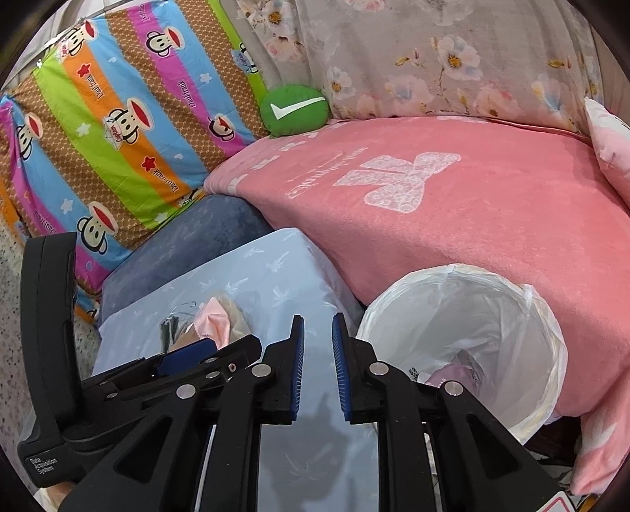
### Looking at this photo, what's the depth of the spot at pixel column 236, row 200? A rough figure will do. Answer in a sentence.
The spot at pixel column 236, row 200 lies at roughly 834 mm from the camera.

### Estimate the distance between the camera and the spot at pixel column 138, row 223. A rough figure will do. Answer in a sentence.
Seen from the camera, the spot at pixel column 138, row 223 lies at a depth of 860 mm.

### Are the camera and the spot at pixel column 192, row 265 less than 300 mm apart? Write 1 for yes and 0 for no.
0

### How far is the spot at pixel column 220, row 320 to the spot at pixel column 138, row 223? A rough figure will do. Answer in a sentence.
Going straight from the spot at pixel column 220, row 320 to the spot at pixel column 138, row 223 covers 903 mm.

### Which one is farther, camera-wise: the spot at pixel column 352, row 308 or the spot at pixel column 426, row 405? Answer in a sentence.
Out of the spot at pixel column 352, row 308 and the spot at pixel column 426, row 405, the one further from the camera is the spot at pixel column 352, row 308.

